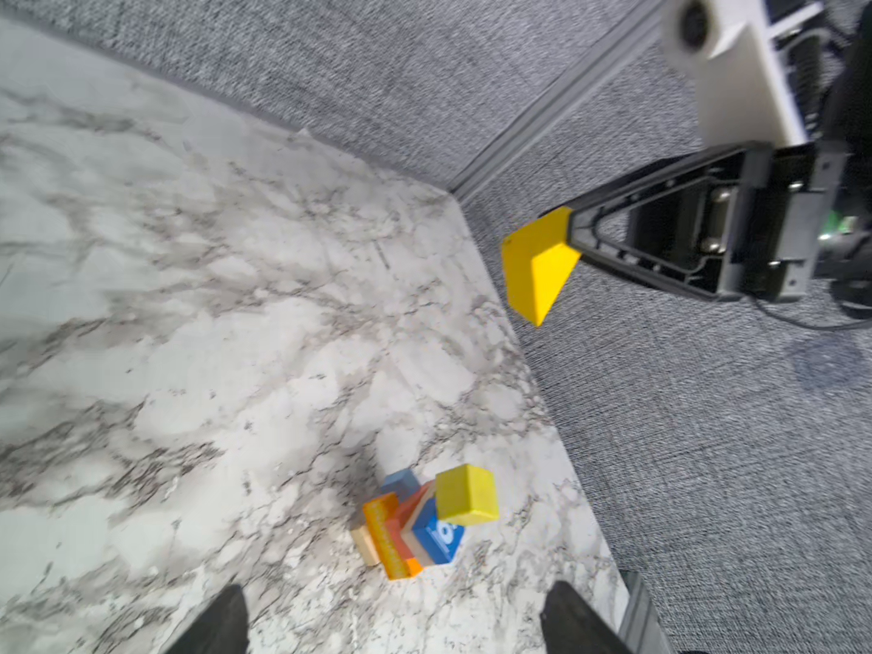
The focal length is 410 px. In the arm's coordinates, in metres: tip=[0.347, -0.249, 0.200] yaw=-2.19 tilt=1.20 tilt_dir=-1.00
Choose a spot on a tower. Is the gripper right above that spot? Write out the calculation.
Tower: pixel (424, 524)
Where the gripper would land: (136, 641)
Gap right in the image ≈ 0.131 m
Gap up in the image ≈ 0.060 m
Image right, in the arm's axes = (cos(yaw), sin(yaw)) = (cos(-2.19), sin(-2.19)) = (-0.580, -0.814)
Image up, in the arm's axes = (-sin(yaw), cos(yaw)) = (0.814, -0.580)
Move = gap right × image right + gap up × image up = 0.131 × (-0.580, -0.814) + 0.060 × (0.814, -0.580) = (-0.027, -0.141) m
Target = tip + move = (0.347, -0.249) + (-0.027, -0.141) = (0.320, -0.390) m
Length of the move = √((-0.027)² + (-0.141)²) = 0.144 m
Lined up (within 0.02 m)? 0.144 ≥ 0.02, so no
